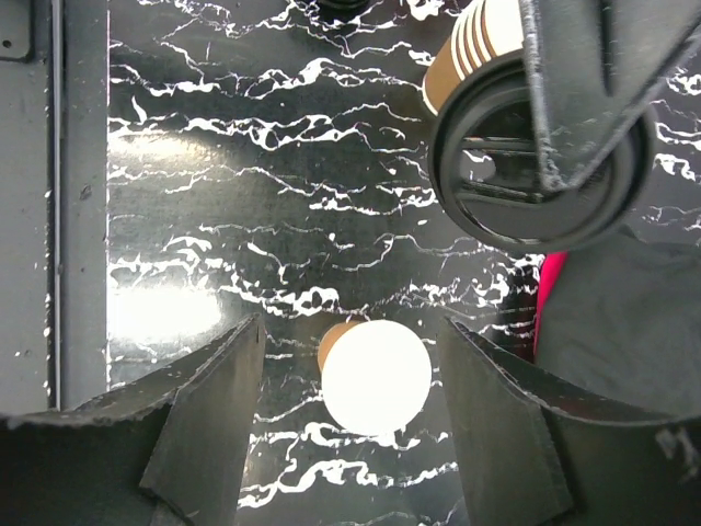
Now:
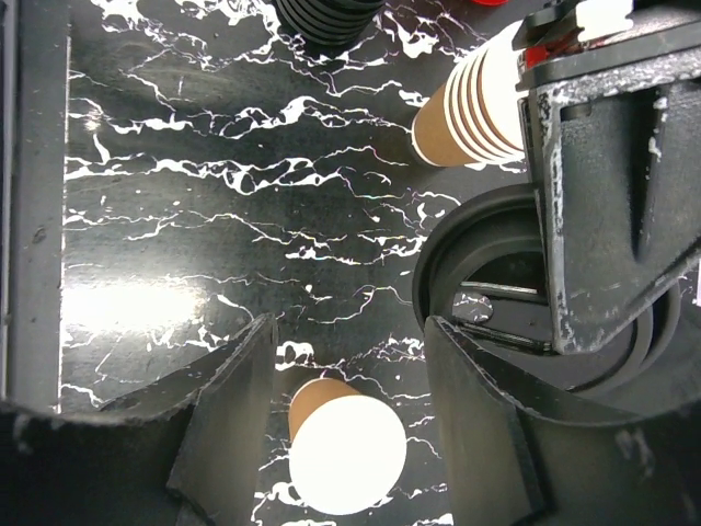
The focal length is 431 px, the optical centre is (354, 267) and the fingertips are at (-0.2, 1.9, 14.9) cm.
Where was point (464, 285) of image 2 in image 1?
[468, 139]
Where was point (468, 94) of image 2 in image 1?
[473, 33]
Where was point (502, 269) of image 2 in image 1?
[499, 122]
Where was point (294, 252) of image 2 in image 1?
[316, 203]
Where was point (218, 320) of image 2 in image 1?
[249, 267]
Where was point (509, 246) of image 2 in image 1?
[504, 97]
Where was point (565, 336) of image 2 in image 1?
[550, 173]
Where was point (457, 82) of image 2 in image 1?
[462, 26]
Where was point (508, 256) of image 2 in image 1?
[504, 110]
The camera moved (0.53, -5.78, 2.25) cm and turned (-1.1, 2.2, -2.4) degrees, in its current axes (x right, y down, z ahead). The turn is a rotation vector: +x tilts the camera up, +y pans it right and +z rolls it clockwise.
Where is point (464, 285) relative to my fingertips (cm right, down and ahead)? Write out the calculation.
Match in image 1: (468, 139)
Lens distortion: small
Without the rotation = (468, 139) rotated by (1.1, -2.2, 2.4) degrees = (456, 136)
Parallax in y = 136 - 285 = -149 px
Pixels from centre = 136 - 267 = -131 px
Depth = (focal length * move down - pixels from centre * move ahead) / parallax = (431 * (-5.78) - (-131) * 2.25) / (-149) = (-2491.18 - (-294.75)) / (-149) = -2196.43 / (-149) = 14.7 cm
Right of the camera = (x - centre x) * depth / focal length = (464 - 354) * 14.7 / 431 = 3.8 cm
Down from the camera = (y - centre y) * depth / focal length = (285 - 267) * 14.7 / 431 = 0.6 cm
Offset = (right, down, depth) - fingertips = (3.8, 0.6, 14.7) - (-0.2, 1.9, 14.9) = (4.0, -1.3, -0.2) cm
Between the fingers? maybe
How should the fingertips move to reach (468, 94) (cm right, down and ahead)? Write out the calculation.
Match in image 1: (473, 33)
Lens distortion: small
Without the rotation = (473, 33) rotated by (1.1, -2.2, 2.4) degrees = (466, 30)
Parallax in y = 30 - 94 = -64 px
Pixels from centre = 30 - 267 = -237 px
Depth = (focal length * move down - pixels from centre * move ahead) / parallax = (431 * (-5.78) - (-237) * 2.25) / (-64) = (-2491.18 - (-533.25)) / (-64) = -1957.93 / (-64) = 30.6 cm
Right of the camera = (x - centre x) * depth / focal length = (468 - 354) * 30.6 / 431 = 8.1 cm
Down from the camera = (y - centre y) * depth / focal length = (94 - 267) * 30.6 / 431 = -12.3 cm
Offset = (right, down, depth) - fingertips = (8.1, -12.3, 30.6) - (-0.2, 1.9, 14.9) = (8.3, -14.2, 15.7) cm
Between the fingers? no
